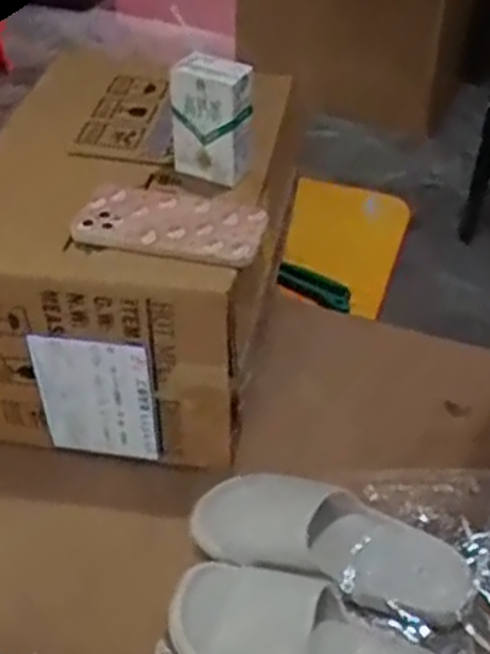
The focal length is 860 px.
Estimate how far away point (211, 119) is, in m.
0.747
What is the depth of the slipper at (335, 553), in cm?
76.9
